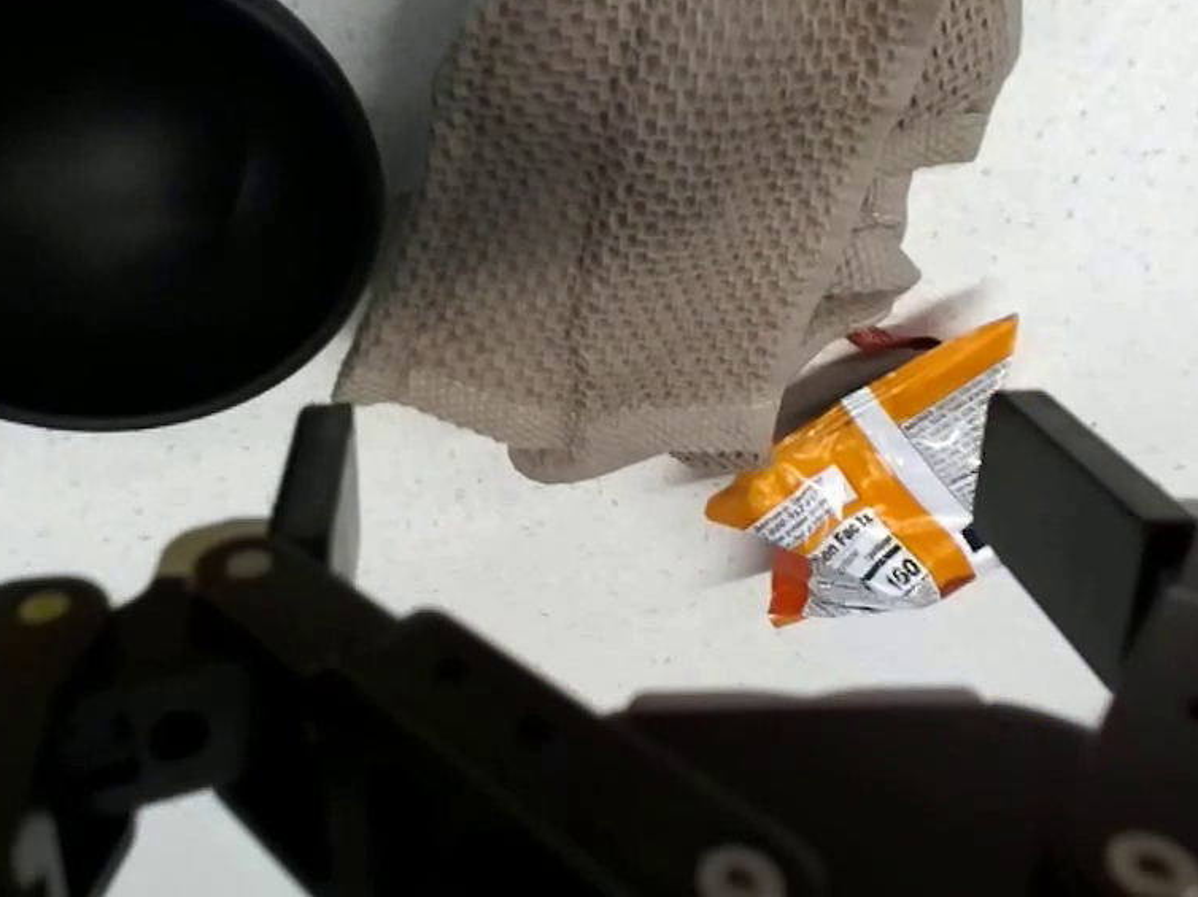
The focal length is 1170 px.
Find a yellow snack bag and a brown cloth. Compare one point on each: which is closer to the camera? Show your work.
Yellow snack bag: pixel (860, 494), depth ~ 37.0 cm
Brown cloth: pixel (733, 53), depth ~ 25.9 cm
Depths: 25.9 < 37.0
Answer: brown cloth
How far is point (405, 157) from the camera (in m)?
0.31
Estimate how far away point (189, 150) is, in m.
0.29
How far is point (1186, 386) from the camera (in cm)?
42.9
